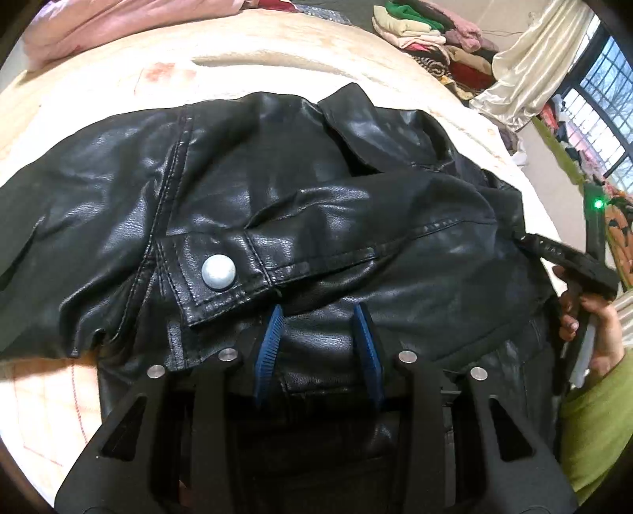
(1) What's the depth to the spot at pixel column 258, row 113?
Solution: 16.0cm
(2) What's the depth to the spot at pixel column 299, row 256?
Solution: 11.3cm
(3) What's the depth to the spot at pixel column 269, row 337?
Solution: 8.6cm
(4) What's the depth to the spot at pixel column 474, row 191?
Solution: 19.1cm
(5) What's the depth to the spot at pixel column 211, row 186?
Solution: 12.1cm
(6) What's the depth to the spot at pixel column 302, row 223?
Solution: 12.1cm
